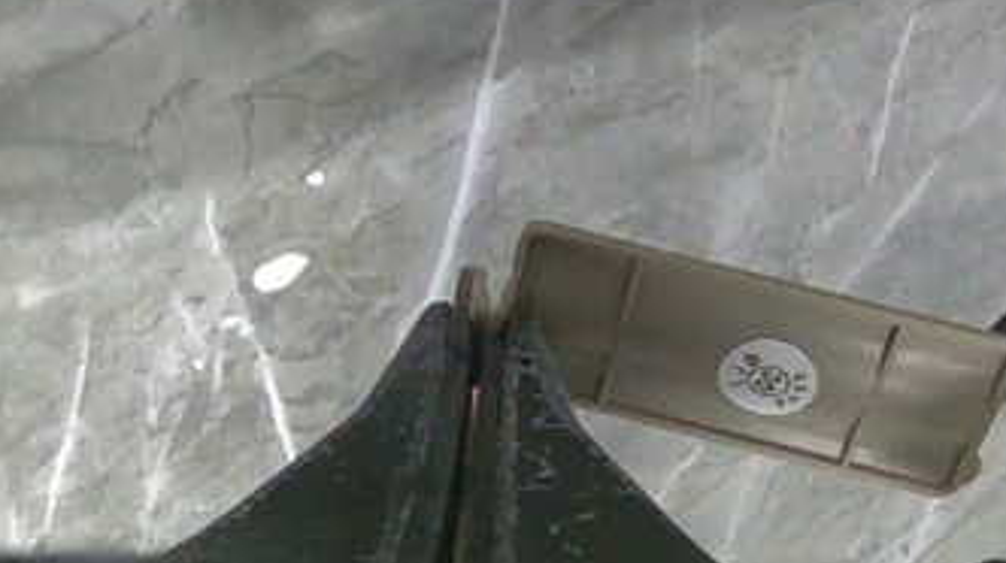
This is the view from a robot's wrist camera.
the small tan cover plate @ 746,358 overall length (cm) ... 5.6
